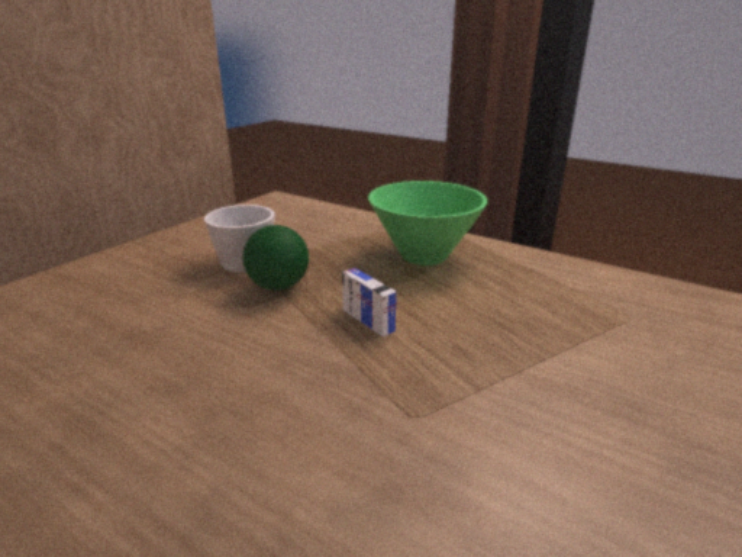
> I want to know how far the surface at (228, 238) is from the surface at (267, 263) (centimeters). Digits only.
8.4
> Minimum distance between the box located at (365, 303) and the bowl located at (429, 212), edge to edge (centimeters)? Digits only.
9.0
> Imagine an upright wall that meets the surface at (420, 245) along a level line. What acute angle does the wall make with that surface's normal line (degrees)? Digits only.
60
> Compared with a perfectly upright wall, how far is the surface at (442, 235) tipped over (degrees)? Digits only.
29
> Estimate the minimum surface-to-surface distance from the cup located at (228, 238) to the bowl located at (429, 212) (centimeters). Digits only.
11.4
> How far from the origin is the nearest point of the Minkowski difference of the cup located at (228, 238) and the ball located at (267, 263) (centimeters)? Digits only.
1.2
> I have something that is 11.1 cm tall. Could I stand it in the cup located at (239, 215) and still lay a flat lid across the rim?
No
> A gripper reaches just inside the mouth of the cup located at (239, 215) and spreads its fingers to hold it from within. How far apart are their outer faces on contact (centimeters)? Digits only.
7.3
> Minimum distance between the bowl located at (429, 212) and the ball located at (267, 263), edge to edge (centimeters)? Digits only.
9.2
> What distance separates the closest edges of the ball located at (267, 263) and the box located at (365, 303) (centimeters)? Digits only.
5.5
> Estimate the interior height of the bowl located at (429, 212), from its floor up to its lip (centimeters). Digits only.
7.5
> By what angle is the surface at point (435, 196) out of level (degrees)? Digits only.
63
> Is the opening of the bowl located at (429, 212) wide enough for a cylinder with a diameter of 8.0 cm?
Yes
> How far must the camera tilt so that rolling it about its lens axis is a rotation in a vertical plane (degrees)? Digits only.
26
